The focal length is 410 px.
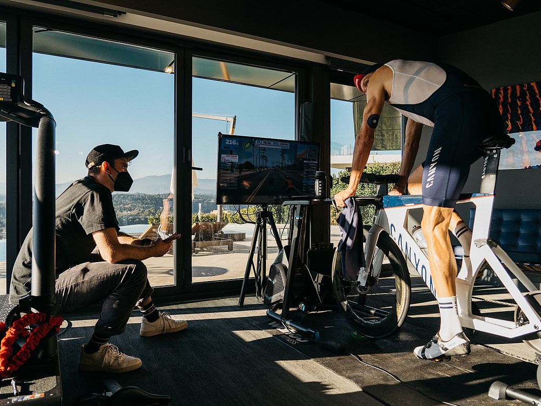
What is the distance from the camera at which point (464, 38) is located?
194 inches

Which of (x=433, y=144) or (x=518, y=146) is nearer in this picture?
(x=433, y=144)

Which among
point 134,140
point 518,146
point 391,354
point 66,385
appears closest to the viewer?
point 66,385

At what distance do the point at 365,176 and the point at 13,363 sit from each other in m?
1.92

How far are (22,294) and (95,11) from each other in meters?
2.35

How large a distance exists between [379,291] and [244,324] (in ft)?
5.06

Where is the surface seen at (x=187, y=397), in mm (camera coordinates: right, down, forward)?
(-360, 849, 1807)

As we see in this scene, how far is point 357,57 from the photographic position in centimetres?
450

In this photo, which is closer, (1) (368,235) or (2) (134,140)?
(1) (368,235)

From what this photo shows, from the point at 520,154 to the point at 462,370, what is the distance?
3.09 metres

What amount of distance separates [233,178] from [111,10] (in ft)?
5.28

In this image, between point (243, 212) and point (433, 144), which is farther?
point (243, 212)

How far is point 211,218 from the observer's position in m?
3.99

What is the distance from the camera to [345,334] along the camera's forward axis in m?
2.70

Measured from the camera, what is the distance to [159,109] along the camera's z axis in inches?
147

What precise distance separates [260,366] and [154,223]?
197cm

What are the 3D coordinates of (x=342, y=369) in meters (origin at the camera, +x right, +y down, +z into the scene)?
(0.37, 0.85, 2.10)

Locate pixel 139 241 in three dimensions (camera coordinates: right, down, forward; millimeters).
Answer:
(-718, 209, 2277)

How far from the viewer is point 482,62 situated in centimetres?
473

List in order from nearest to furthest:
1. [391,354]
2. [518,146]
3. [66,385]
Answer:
[66,385]
[391,354]
[518,146]

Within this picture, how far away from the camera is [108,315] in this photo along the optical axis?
2.04 meters

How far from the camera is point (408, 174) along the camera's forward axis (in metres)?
2.70

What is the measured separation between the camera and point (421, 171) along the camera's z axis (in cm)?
255
